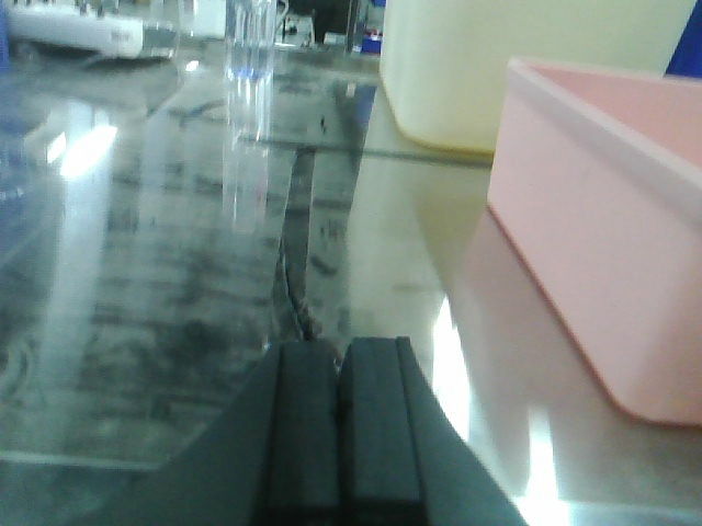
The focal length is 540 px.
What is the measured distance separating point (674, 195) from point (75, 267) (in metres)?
0.253

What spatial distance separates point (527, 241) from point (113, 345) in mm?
231

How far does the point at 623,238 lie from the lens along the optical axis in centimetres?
22.0

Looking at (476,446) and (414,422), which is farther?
(476,446)

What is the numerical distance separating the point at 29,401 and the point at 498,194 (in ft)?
0.983

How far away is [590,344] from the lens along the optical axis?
245mm

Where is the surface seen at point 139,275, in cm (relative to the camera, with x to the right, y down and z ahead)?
(-9.5, 1.8, 26.1)

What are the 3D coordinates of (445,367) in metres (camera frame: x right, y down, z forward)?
(0.046, 0.055, 0.231)

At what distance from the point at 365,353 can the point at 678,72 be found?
0.491m

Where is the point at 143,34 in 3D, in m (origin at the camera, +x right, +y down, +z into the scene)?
(-0.215, -0.226, 0.602)

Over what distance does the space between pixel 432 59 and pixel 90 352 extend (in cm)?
36.2

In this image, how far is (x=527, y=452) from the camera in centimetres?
19.7

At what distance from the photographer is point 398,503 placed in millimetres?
68

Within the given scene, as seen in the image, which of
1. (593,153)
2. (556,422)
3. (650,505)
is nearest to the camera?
(650,505)

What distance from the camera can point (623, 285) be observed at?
0.724ft

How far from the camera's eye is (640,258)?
21.0cm

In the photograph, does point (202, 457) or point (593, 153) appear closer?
point (202, 457)

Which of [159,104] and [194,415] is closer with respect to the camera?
[194,415]

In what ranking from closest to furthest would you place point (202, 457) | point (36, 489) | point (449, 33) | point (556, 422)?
point (202, 457), point (36, 489), point (556, 422), point (449, 33)

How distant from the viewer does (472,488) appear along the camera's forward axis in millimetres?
68

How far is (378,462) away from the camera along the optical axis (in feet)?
0.242

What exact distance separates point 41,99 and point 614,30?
1.579 ft

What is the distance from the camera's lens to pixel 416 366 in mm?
95
